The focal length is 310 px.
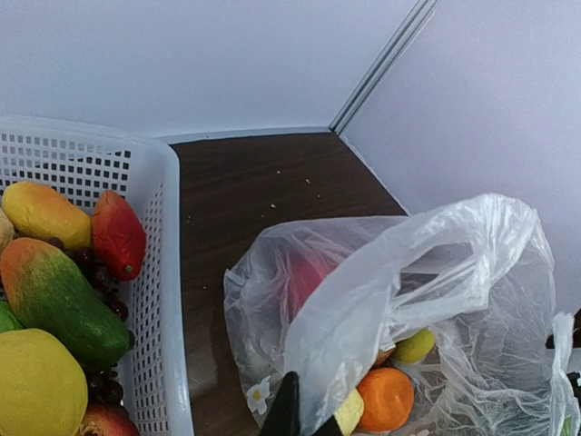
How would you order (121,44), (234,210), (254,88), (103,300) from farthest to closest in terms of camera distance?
(254,88)
(234,210)
(121,44)
(103,300)

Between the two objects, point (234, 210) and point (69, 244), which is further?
point (234, 210)

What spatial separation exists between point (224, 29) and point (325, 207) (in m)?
0.331

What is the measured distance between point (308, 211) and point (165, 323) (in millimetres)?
343

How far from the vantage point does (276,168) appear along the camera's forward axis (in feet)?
1.740

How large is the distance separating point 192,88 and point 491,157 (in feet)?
1.923

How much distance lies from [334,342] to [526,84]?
0.659 metres

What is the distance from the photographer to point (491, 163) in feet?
1.801

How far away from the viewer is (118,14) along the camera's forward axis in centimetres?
25.1

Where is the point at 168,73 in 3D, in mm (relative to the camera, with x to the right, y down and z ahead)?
(-182, -216, 366)

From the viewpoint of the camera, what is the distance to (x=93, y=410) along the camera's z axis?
0.151 metres

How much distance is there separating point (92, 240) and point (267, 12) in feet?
1.267

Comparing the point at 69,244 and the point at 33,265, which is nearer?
the point at 33,265

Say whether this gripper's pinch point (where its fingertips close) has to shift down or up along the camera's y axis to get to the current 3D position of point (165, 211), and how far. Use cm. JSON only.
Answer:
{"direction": "up", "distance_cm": 6.7}

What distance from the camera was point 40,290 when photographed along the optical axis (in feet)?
0.471

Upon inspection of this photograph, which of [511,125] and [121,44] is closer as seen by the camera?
[121,44]

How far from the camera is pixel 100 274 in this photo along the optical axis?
0.724 feet

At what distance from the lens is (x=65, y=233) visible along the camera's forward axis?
22.9 cm

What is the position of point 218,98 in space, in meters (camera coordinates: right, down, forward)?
(-0.133, -0.214, 0.467)

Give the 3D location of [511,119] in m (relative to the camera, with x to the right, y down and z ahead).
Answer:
(0.436, -0.220, 0.494)

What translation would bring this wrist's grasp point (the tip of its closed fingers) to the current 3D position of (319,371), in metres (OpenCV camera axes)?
(0.005, -0.010, -0.009)

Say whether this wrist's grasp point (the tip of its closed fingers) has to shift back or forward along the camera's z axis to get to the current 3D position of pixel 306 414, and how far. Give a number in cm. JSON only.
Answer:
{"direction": "back", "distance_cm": 2.5}

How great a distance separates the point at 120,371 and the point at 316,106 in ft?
2.059

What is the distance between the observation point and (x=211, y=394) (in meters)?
0.260

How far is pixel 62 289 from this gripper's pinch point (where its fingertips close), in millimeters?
165

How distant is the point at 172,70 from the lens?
366 mm

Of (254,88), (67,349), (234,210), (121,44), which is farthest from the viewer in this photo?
(254,88)
